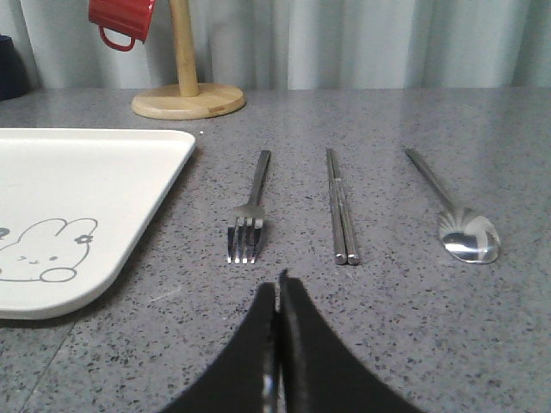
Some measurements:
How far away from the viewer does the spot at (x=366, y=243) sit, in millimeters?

Around 280 millimeters

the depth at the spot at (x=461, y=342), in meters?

Around 0.205 meters

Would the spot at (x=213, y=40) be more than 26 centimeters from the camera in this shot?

Yes

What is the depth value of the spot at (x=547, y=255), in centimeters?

Around 26.7 centimeters

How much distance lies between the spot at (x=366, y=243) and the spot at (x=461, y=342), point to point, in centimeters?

Around 8.9 centimeters

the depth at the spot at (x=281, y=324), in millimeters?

Around 90 millimeters

